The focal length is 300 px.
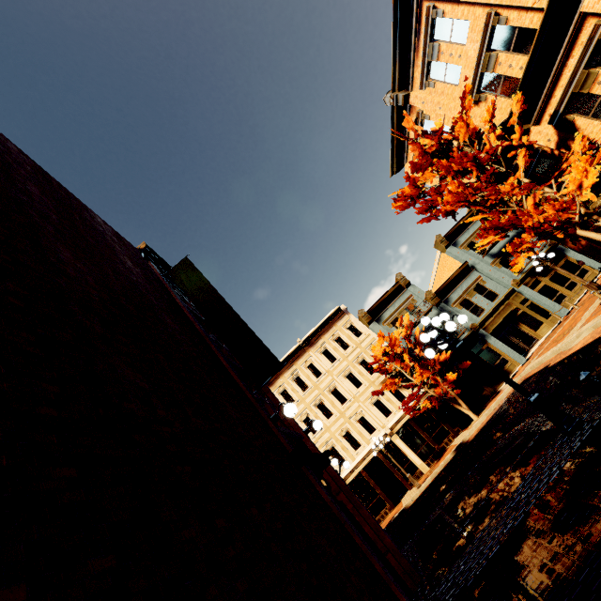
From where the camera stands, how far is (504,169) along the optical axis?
13.7 metres

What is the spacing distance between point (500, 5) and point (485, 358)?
20.3 metres

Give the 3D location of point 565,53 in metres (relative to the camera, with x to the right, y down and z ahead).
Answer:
(10.49, -9.78, 11.88)

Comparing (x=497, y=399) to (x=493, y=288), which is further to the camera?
(x=493, y=288)

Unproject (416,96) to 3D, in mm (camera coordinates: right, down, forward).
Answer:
(6838, -12043, 17719)

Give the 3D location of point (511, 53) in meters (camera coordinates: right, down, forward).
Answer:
(9.30, -10.87, 13.25)

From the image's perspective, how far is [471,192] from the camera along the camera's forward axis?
12641 millimetres

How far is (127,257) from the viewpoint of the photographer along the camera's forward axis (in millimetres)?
7570

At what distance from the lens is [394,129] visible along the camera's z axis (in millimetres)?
20188

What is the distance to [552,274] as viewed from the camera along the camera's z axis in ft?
79.9

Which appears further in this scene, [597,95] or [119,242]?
[597,95]

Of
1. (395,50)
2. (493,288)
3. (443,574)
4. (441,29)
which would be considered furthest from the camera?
(493,288)

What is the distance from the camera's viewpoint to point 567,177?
11312 millimetres

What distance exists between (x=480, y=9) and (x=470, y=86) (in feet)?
9.05

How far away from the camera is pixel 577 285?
927 inches

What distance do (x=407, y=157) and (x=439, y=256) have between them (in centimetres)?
1128

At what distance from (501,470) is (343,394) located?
16893 millimetres

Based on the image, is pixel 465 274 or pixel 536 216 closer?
pixel 536 216

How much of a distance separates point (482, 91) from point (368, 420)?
2172 centimetres

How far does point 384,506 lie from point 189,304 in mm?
19405

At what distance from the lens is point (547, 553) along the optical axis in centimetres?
403

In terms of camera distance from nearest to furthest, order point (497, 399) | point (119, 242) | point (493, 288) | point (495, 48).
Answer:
point (119, 242)
point (495, 48)
point (497, 399)
point (493, 288)

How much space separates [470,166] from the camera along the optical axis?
13.2 m
